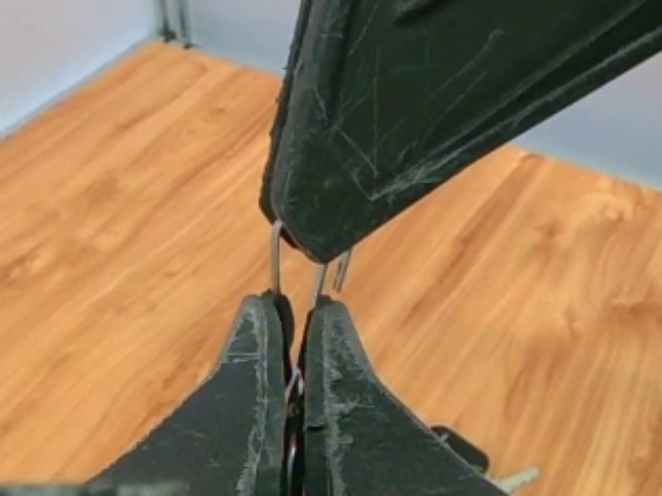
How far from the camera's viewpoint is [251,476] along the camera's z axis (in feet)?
0.262

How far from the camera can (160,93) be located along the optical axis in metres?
0.925

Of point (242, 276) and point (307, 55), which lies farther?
point (242, 276)

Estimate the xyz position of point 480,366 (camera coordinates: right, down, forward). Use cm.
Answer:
(10.4, 8.3, 64.4)

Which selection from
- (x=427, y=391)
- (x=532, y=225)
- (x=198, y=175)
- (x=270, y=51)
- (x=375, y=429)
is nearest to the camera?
(x=375, y=429)

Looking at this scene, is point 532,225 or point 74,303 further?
point 532,225

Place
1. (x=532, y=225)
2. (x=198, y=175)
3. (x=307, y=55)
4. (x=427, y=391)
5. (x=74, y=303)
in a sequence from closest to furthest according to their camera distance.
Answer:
(x=307, y=55)
(x=427, y=391)
(x=74, y=303)
(x=532, y=225)
(x=198, y=175)

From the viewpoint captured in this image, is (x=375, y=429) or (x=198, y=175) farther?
(x=198, y=175)

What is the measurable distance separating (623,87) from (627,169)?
8.7 cm

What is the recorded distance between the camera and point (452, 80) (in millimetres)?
129

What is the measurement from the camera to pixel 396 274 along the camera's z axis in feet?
2.350

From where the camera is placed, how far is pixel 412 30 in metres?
0.126

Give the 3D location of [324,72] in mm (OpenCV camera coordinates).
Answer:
(-1, -24, 124)

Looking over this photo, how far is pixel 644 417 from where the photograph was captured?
0.610 meters

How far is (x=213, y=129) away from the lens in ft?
2.865

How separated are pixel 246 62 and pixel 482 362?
1.750 ft

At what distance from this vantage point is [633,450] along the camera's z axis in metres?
0.590

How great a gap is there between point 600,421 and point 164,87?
55.5cm

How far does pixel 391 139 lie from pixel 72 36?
34.67 inches

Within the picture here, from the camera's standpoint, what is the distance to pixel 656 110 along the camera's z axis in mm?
836

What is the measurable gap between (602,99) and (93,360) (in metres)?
0.521

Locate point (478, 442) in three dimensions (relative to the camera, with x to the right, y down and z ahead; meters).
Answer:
(0.095, 0.125, 0.596)
